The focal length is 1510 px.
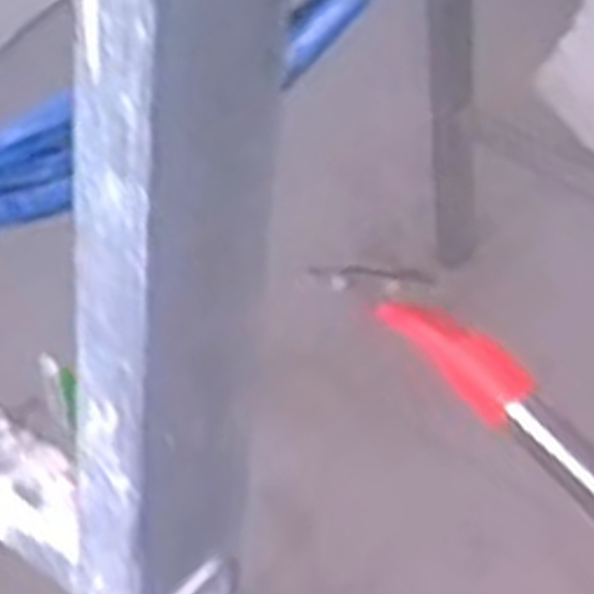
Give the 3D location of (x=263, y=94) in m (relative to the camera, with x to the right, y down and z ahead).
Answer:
(-0.008, -0.048, 0.357)

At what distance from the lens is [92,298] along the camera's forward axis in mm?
376

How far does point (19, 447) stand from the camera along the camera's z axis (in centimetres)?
49.8

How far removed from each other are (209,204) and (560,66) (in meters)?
1.081

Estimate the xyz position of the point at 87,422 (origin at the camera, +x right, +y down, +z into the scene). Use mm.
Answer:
(-56, 33, 408)

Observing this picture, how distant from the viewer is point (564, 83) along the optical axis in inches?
55.34

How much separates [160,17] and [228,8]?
0.023 m

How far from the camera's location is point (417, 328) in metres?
0.636

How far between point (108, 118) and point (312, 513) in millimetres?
1347

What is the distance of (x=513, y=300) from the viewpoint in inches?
76.26

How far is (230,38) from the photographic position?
0.337m

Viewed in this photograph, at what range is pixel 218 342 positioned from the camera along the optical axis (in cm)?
40.3

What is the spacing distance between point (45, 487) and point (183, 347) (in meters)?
0.116

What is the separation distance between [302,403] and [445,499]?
7.07 inches

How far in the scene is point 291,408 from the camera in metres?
1.641

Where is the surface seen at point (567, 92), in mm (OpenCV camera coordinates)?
(253, -191, 1406)

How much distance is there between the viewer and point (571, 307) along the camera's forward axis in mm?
1878

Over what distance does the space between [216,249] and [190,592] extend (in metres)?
0.138
